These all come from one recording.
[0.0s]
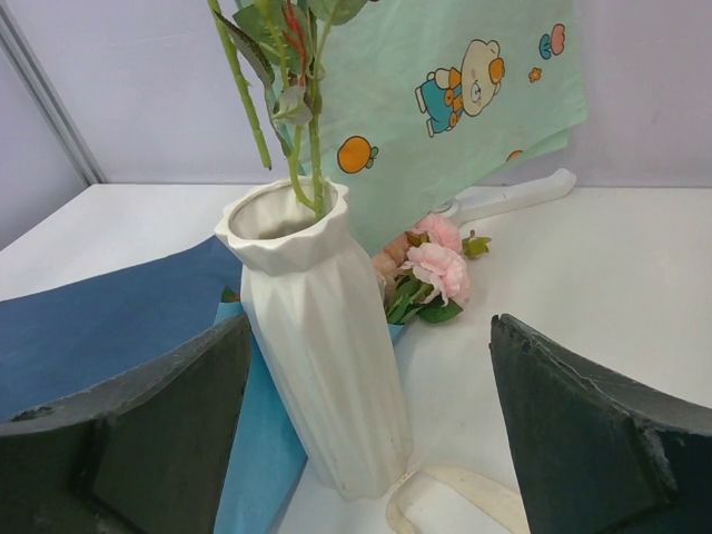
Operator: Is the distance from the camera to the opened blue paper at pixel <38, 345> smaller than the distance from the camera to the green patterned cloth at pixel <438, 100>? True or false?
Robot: False.
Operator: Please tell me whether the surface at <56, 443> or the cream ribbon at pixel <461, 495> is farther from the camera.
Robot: The farther one is the cream ribbon at pixel <461, 495>.
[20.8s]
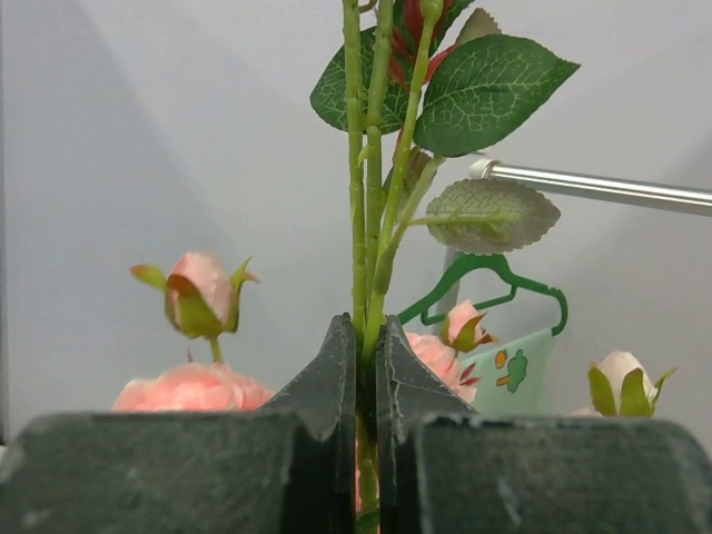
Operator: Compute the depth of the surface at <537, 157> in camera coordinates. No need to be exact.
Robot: Its depth is about 0.62 metres.
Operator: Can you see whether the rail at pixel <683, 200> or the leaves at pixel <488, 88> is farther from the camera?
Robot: The rail, it's more distant.
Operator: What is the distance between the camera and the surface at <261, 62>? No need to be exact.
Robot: Roughly 0.67 metres from the viewpoint.
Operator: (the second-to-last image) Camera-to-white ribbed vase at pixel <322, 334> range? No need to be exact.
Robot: Its depth is about 0.26 metres.
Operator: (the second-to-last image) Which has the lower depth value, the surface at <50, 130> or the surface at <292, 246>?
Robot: The surface at <292, 246> is closer.
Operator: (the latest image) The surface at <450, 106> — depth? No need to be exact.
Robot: 0.12 metres.
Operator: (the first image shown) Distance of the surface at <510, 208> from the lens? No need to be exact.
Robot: Looks like 0.62 metres.
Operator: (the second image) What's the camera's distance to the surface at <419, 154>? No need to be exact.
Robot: About 0.13 metres from the camera.
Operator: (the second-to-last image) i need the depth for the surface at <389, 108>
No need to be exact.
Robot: About 0.43 metres.
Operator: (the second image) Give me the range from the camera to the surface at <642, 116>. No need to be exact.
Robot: Depth: 0.58 metres.
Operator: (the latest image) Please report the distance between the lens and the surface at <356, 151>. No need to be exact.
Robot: Its depth is about 0.12 metres.
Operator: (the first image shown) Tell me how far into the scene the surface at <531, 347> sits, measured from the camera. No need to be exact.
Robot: 0.11 metres.
